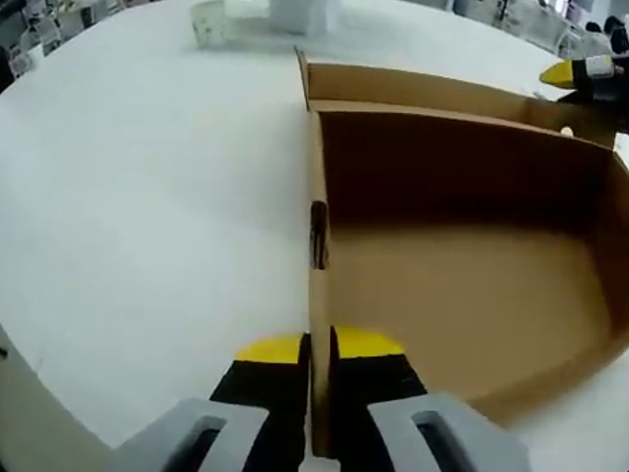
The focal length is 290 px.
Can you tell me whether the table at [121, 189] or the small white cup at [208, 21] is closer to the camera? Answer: table
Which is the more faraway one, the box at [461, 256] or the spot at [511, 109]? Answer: spot at [511, 109]
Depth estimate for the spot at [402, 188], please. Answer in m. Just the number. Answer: 0.193
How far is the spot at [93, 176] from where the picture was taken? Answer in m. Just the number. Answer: 0.236
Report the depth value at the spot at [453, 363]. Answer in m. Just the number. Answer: 0.149
